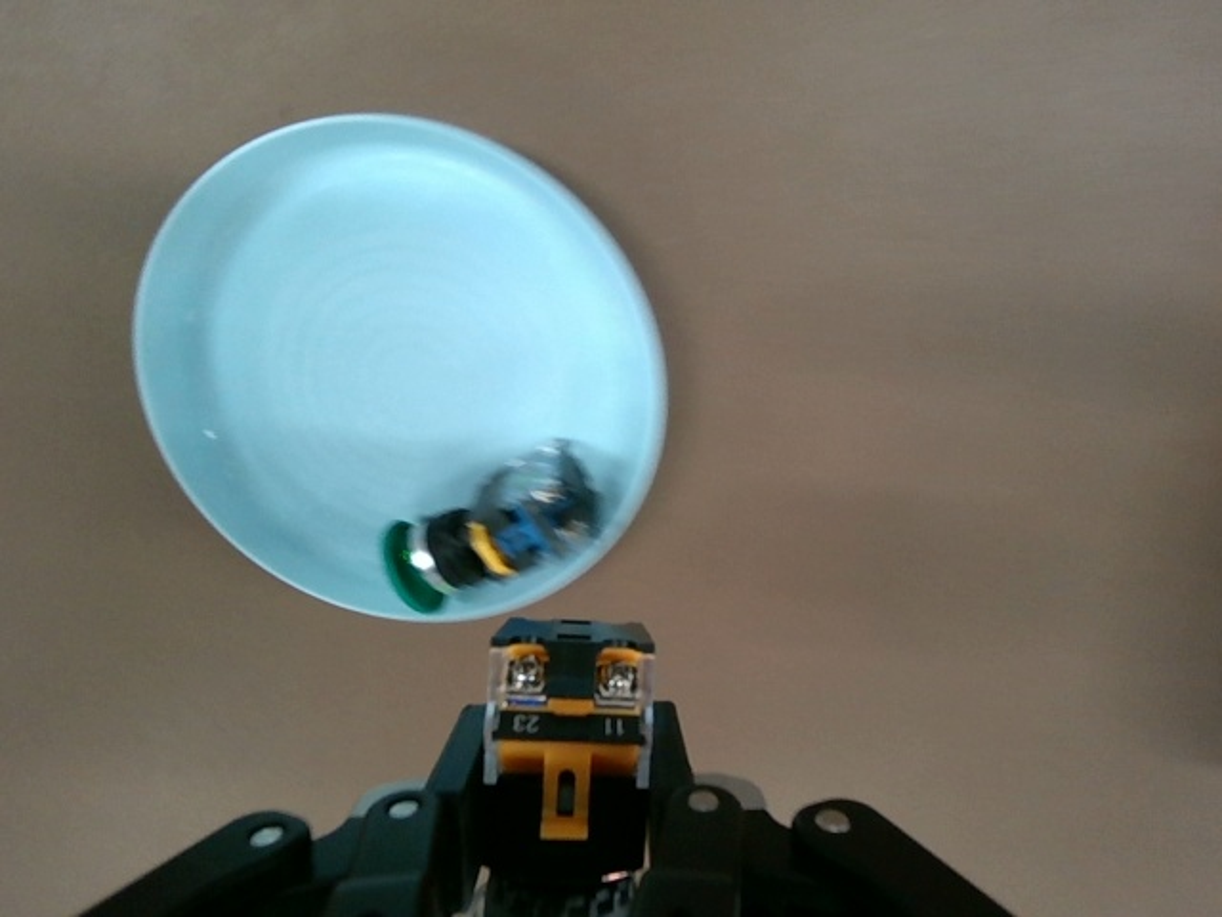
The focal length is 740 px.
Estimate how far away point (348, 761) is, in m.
0.350
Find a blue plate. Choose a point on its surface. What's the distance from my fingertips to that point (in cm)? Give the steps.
Where the fingertips would meet: pixel (570, 746), depth ~ 16.4 cm
Blue plate: pixel (384, 306), depth ~ 26.5 cm
Ahead = object depth - fingertip depth = 26.5 - 16.4 = 10.1 cm
Right of the fingertips ~ -7.3 cm
Down from the fingertips ~ -12.0 cm
Total distance = sqrt(ahead**2 + right**2 + down**2) = sqrt(10.1**2 + (-7.3)**2 + (-12.0)**2) = 17.3 cm
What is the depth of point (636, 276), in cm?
26.0
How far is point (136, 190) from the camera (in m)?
0.253
